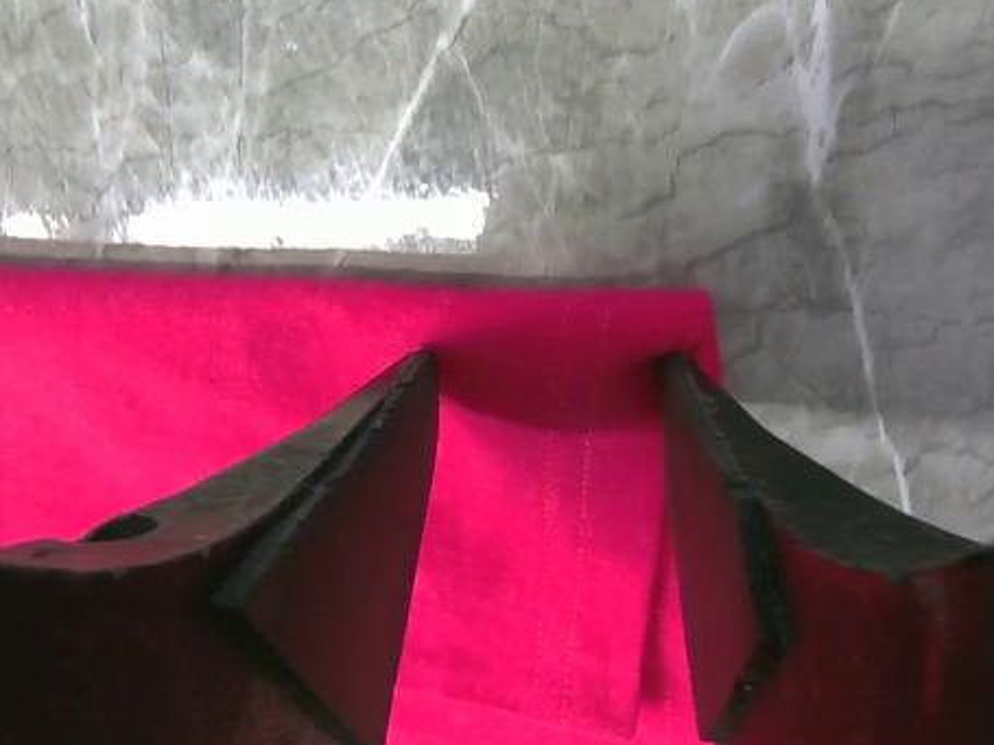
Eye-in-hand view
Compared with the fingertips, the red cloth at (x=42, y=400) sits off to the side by 4.1 in left.
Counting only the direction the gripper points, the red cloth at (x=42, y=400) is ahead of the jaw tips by 0.4 in.
